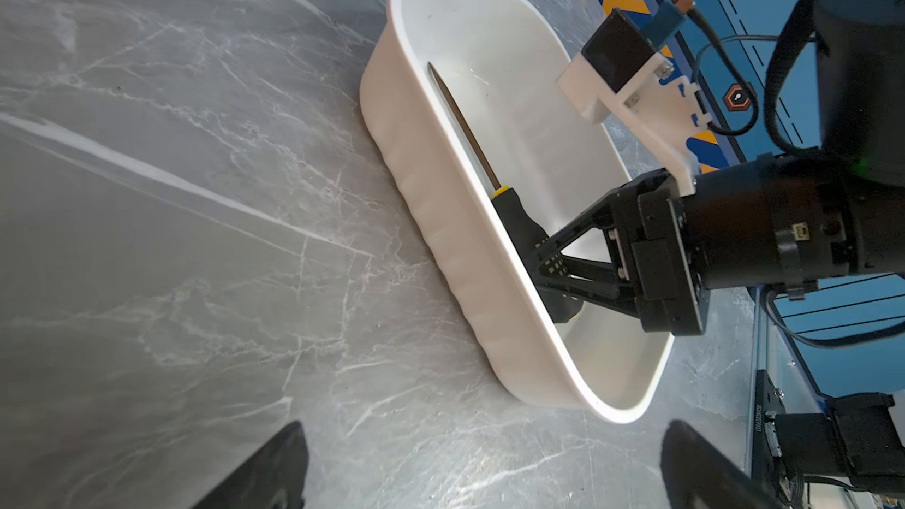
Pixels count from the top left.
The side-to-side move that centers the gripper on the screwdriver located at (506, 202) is 0.5 inches to the right.
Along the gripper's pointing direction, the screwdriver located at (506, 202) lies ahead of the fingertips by 6.5 inches.
